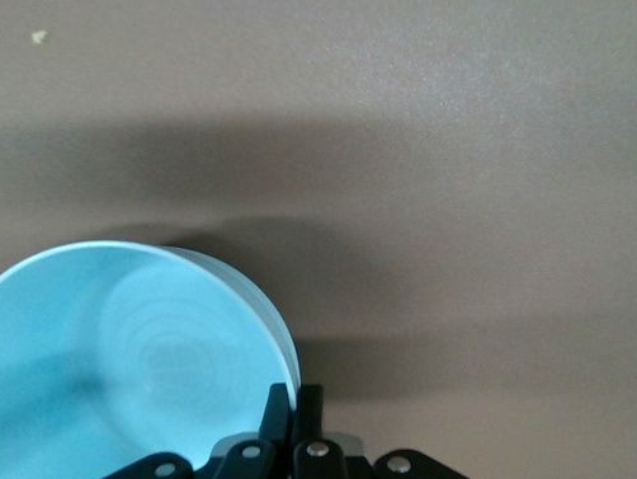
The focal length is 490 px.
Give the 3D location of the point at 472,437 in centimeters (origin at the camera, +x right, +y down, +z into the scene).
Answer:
(6.4, 8.2, 20.3)

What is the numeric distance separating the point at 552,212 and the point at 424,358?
0.245ft

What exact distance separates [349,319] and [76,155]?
120mm

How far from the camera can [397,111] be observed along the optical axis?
0.175 m

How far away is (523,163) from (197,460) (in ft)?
0.555

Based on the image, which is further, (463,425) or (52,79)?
(463,425)

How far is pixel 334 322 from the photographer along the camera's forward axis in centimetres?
19.4

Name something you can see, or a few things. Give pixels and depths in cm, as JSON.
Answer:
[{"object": "blue bowl", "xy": [109, 370], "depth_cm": 19.2}]

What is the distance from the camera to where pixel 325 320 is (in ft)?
0.638

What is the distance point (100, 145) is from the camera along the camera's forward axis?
18.1 cm

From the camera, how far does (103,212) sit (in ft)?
0.614

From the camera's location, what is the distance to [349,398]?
0.660ft

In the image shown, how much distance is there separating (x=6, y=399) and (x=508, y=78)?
205mm

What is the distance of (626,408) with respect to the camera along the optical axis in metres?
0.197

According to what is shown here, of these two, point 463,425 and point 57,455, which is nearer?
point 57,455

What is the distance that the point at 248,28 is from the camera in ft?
0.559

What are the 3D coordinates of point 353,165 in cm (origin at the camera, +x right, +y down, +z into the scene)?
(1.3, -2.7, 18.0)
